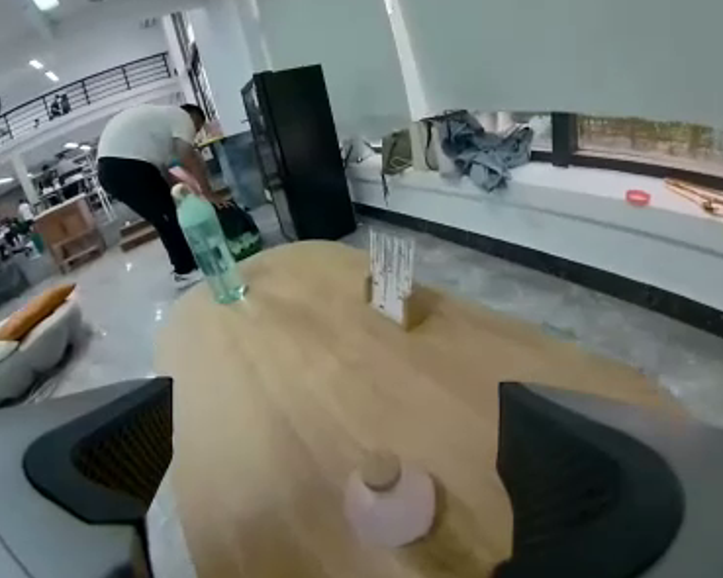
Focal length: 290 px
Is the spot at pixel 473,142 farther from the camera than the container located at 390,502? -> Yes
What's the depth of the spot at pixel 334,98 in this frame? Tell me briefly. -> 204 centimeters or so.
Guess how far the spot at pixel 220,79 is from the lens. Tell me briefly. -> 318 centimeters.
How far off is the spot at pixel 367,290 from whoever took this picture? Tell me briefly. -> Roughly 51 centimeters from the viewpoint.
